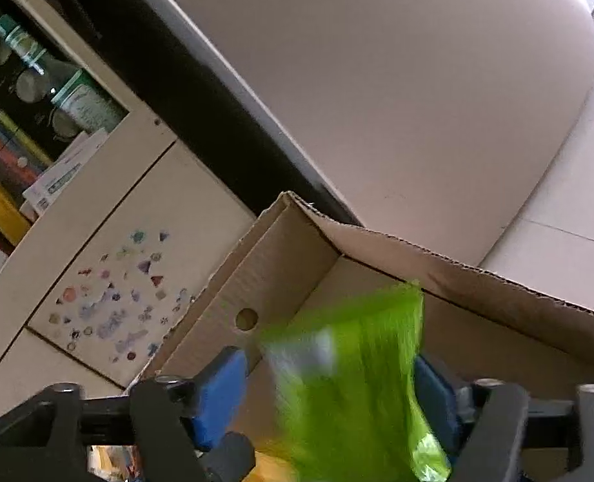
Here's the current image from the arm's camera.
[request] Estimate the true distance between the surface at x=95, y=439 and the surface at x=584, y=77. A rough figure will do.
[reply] 0.87 m.
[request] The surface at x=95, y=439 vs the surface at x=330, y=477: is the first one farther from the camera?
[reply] No.
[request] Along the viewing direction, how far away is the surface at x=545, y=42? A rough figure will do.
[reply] 0.61 m.
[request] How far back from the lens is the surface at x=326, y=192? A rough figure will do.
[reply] 0.56 m.
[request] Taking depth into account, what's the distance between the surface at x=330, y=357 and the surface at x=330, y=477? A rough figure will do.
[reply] 0.03 m.
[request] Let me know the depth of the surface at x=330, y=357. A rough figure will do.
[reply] 0.13 m.
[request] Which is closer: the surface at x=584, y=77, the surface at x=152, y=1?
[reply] The surface at x=152, y=1.
